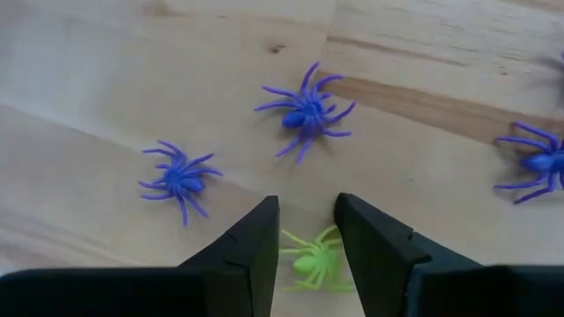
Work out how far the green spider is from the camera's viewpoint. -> around 4.5 inches
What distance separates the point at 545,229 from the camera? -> around 4.0 inches
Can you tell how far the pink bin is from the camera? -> no pink bin in this image
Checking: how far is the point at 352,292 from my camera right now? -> around 4.5 inches
